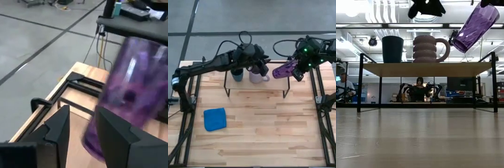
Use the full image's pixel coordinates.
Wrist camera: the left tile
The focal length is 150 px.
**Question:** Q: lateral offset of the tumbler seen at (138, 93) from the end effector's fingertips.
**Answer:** right 3 inches

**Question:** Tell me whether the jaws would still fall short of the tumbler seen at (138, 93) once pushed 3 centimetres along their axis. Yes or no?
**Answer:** yes

